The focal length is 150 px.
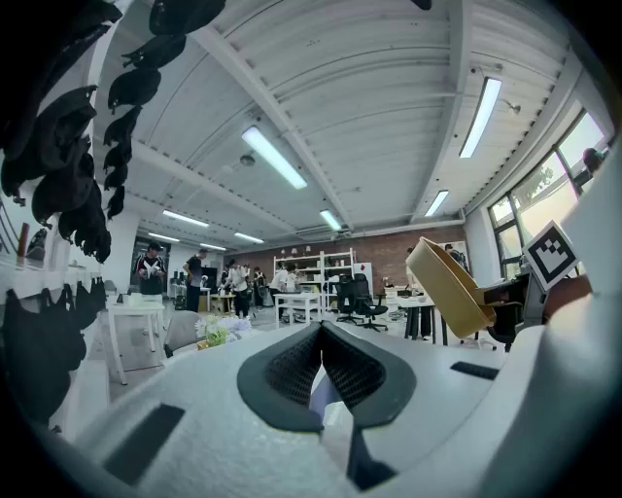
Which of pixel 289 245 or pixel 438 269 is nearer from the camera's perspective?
pixel 438 269

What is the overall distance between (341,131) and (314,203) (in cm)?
197.0

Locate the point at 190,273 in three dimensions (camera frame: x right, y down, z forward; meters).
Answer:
(-2.692, 0.528, 2.599)

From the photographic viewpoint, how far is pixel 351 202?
134.72 inches

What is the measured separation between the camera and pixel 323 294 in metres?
4.366

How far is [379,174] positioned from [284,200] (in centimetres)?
210.5

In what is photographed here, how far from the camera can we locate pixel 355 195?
3.131 m

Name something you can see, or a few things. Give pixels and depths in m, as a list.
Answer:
- container (449, 288): 0.142 m

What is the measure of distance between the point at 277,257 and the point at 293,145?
441.9cm

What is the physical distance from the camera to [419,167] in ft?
6.860

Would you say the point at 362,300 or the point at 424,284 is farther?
the point at 362,300

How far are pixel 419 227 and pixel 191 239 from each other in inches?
322.31

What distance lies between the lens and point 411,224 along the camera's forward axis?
4.186m

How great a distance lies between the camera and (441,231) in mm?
3862

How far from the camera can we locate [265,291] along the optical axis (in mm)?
5389

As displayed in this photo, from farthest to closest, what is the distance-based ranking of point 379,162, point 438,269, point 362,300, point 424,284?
1. point 362,300
2. point 379,162
3. point 424,284
4. point 438,269

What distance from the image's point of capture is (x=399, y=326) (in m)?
2.546

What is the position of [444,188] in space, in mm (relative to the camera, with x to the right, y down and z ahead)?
(2918, -1389, 2561)
